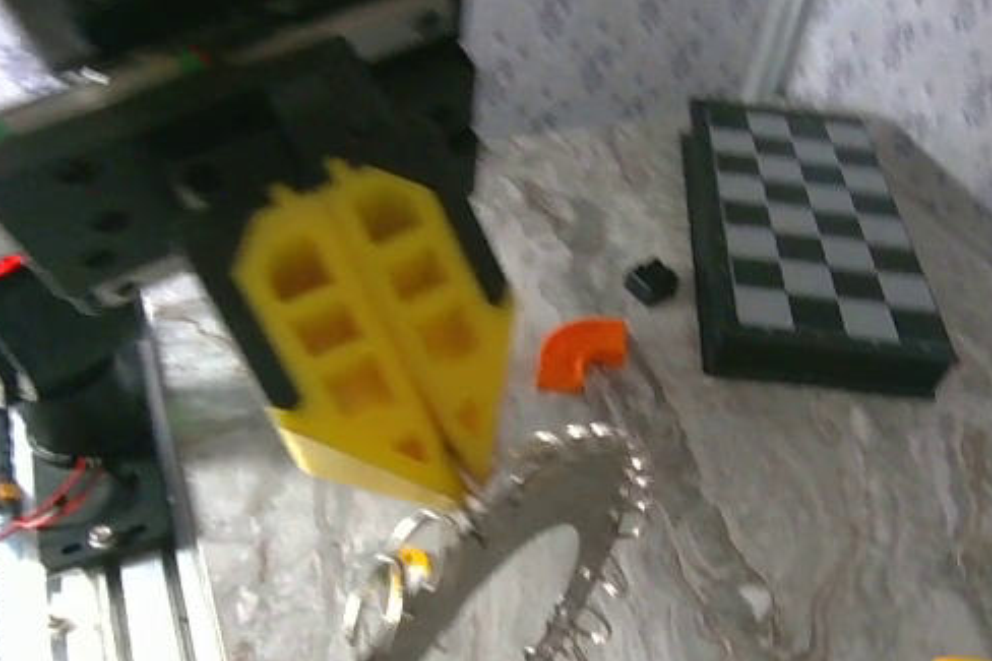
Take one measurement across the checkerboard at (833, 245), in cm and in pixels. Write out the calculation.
Real size ≈ 18.8 cm
Edge pixels: (695, 259), (910, 238)
Size in the image = sqrt((910 - 695)^2 + (259 - 238)^2) = 216 px
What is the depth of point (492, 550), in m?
0.167
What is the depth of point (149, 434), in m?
0.500
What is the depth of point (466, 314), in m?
0.151
